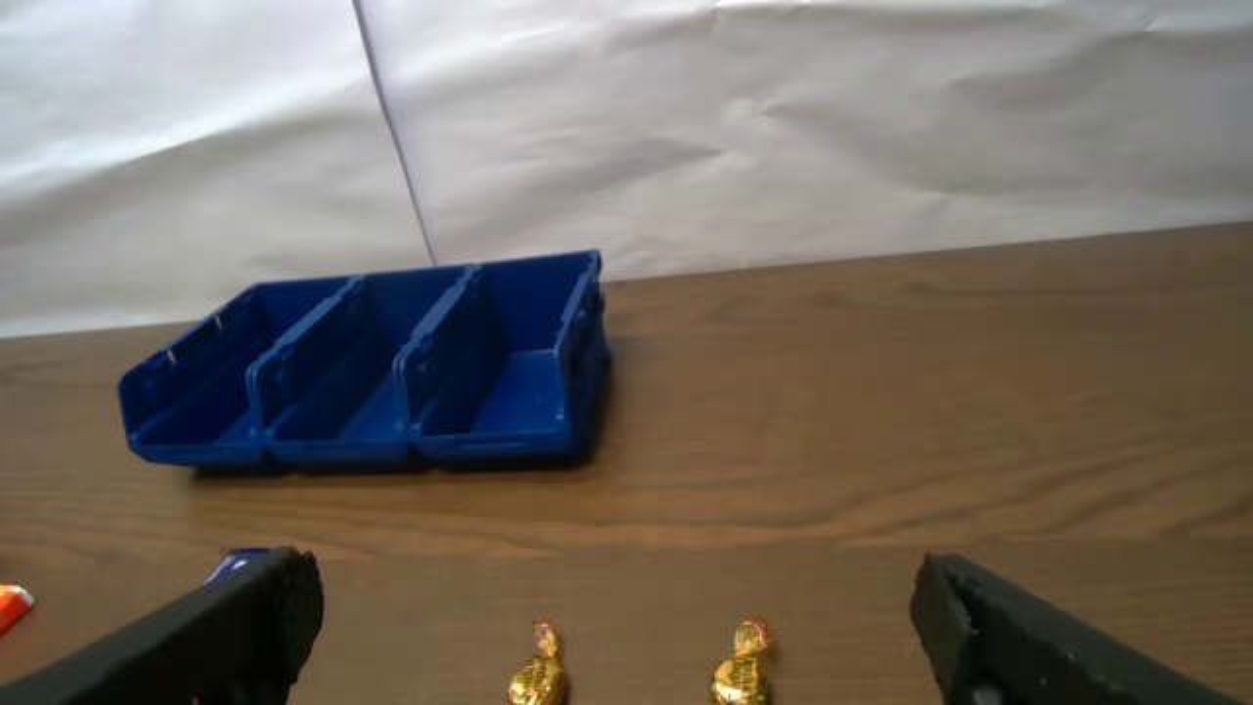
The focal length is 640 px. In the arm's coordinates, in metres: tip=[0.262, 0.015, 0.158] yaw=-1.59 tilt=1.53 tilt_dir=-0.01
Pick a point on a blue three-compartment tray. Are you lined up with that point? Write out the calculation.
Blue three-compartment tray: pixel (372, 363)
Where the gripper would land if lowered straight down: below the picture
Gap right in the picture ≈ -0.229 m
Gap up in the picture ≈ 0.354 m
Picture right, in the arm's axes = (cos(yaw), sin(yaw)) = (cos(-1.59), sin(-1.59)) = (-0.019, -1.000)
Picture up, in the arm's axes = (-sin(yaw), cos(yaw)) = (1.000, -0.019)
Move = gap right × picture right + gap up × picture up = -0.229 × (-0.019, -1.000) + 0.354 × (1.000, -0.019) = (0.358, 0.222) m
New position = tip + move = (0.262, 0.015) + (0.358, 0.222) = (0.620, 0.237) m
Length of the move = √(0.358² + 0.222²) = 0.421 m
Lined up (within 0.02 m)? 0.421 ≥ 0.02, so no
